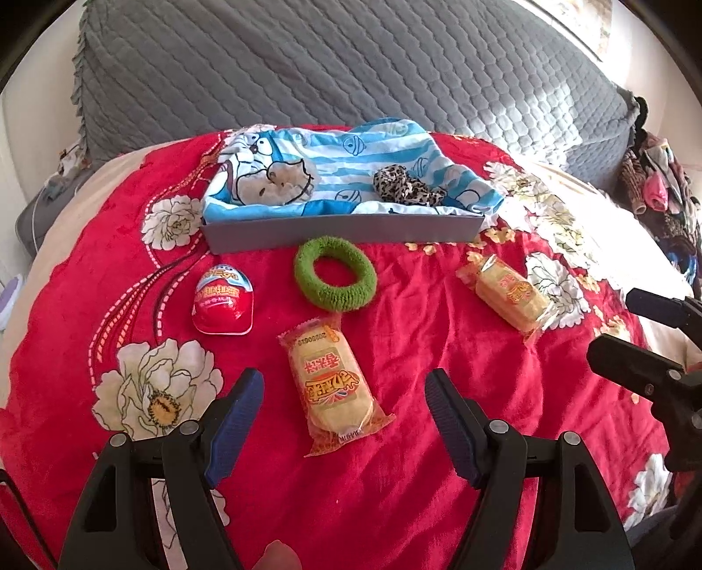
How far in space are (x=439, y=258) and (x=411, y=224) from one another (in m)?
0.04

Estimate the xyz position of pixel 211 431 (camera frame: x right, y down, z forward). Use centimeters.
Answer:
(-4.2, 4.0, 6.9)

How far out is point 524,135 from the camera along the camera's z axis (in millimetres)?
595

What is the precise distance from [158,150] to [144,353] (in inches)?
18.96

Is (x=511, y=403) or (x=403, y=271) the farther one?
(x=403, y=271)

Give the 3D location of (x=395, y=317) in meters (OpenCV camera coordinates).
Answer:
(0.039, 0.014, 0.216)

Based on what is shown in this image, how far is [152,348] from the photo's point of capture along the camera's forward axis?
0.604ft

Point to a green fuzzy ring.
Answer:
(335,303)

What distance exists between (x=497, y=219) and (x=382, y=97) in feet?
1.47

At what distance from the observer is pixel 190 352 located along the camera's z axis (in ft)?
0.64

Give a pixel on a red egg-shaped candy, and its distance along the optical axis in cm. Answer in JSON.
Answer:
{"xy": [223, 300], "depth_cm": 18.6}

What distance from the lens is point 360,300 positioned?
0.687ft

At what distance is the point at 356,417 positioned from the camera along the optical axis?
5.84 inches

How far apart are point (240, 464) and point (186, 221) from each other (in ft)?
0.92

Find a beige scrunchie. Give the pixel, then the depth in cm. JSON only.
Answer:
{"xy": [281, 184], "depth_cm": 27.9}

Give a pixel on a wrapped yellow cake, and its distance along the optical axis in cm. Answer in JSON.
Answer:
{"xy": [333, 386], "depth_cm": 16.0}

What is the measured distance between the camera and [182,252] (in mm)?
259

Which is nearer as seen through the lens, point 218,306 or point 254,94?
point 218,306

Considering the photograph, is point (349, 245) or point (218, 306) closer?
point (218, 306)

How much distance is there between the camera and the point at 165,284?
220 millimetres

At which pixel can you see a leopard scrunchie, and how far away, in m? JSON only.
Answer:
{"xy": [405, 186], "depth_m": 0.269}

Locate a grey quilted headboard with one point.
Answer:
[351, 66]

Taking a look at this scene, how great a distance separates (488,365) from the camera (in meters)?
0.19
